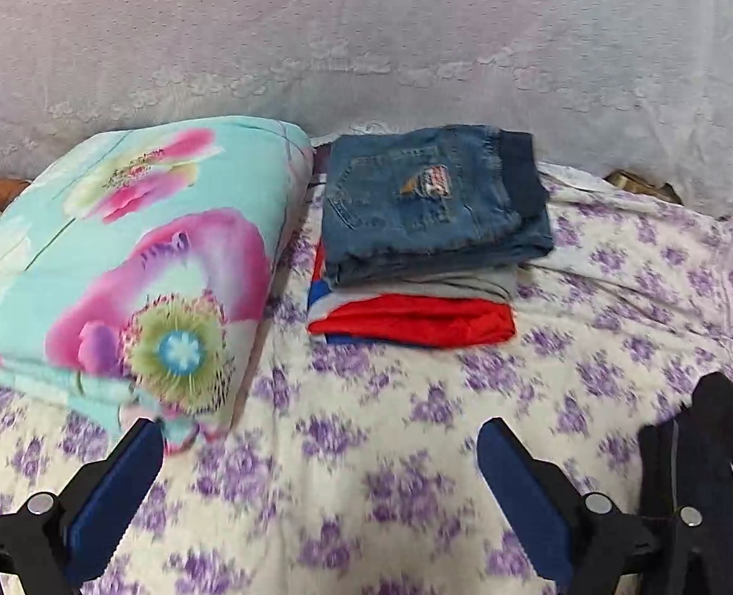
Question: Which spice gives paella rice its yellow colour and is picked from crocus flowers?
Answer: Saffron

Question: nearer the camera? the surface at (169, 225) or the surface at (269, 519)
Return JSON.
Answer: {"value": "surface at (269, 519)"}

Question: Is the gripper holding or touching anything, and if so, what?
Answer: Nothing, it is empty

Question: What's the depth of the bed sheet at (385, 532) in this frame? Report lengths in cm. Return JSON.
Answer: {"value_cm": 27.5}

Question: When you look at this photo, can you tell me which of the two, the surface at (443, 392) or the surface at (236, 418), is positioned farther away from the camera that took it? Return JSON.
Answer: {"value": "surface at (443, 392)"}

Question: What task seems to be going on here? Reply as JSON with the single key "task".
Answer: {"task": "folding and stacking laundry"}

Question: Can you see whether the folded turquoise floral quilt at (135, 269) or the grey garment at (454, 285) is farther from the camera? Return JSON.
Answer: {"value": "grey garment"}

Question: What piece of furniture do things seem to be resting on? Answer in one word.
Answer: Bed

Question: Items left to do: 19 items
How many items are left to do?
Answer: 19 items

